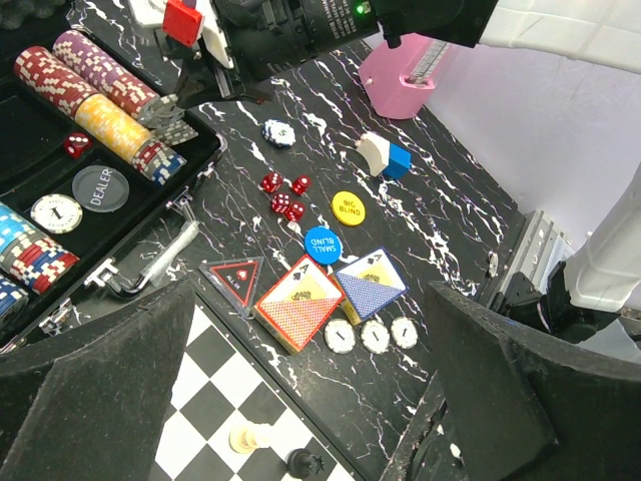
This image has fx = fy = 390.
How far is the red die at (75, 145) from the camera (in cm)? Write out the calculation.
Actual size ≈ 2.4 cm
Edges: (68, 153), (85, 135)
Size in the image = √((85 - 68)² + (153 - 135)²) = 25 px
Depth = focal length · actual size / size in the image = 390 · 2.4 / 25 = 37.4 cm
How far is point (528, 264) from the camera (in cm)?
68.4
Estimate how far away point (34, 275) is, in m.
0.30
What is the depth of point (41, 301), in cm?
29.4
